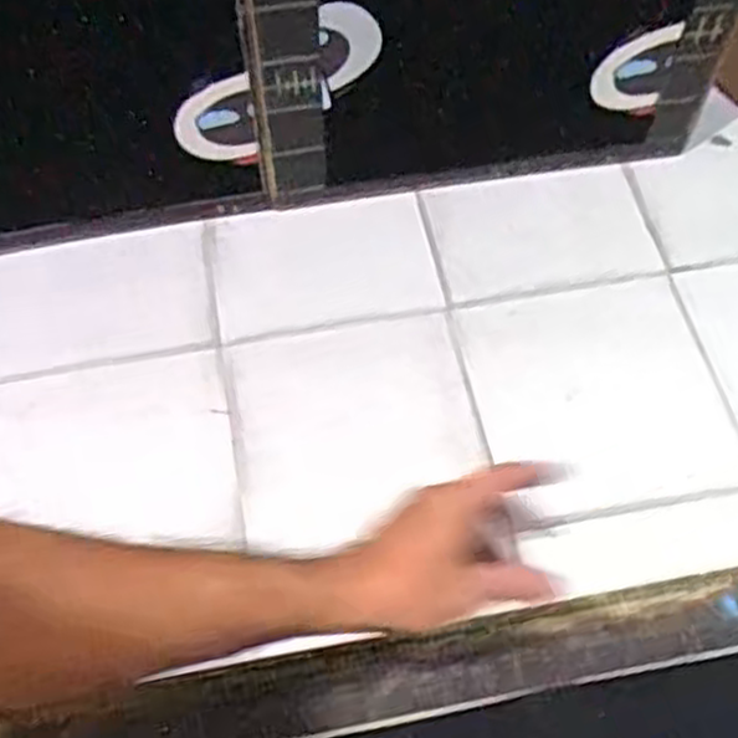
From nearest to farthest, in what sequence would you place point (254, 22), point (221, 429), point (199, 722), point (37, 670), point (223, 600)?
point (37, 670) < point (223, 600) < point (199, 722) < point (254, 22) < point (221, 429)

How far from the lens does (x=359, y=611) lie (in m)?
0.483

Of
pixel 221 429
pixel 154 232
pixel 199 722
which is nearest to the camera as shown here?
pixel 199 722

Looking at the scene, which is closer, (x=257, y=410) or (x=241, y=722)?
(x=241, y=722)

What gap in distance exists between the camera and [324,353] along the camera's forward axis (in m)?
1.569

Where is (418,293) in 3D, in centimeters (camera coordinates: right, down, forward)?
(8.6, -13.6, 163.1)

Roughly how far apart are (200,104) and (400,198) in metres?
0.436

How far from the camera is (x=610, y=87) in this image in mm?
1583

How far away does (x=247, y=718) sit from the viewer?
558 millimetres

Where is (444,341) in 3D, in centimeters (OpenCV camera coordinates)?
(12.8, -5.1, 159.5)

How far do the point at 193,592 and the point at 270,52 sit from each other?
3.754 feet

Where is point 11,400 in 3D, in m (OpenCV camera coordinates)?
(-0.595, 0.051, 1.502)

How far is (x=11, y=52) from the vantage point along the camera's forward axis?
1.408m

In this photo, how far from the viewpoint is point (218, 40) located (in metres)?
1.385

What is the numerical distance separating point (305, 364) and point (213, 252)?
27.8 cm

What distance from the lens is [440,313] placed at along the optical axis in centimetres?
160.8

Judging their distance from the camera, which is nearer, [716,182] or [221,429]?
[221,429]

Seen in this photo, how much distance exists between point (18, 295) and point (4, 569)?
1331 millimetres

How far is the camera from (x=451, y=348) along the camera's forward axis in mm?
1588

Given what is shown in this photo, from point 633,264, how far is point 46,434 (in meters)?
1.129

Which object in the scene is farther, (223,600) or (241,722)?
(241,722)

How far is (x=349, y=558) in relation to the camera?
501mm

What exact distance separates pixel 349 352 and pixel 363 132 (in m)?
0.391
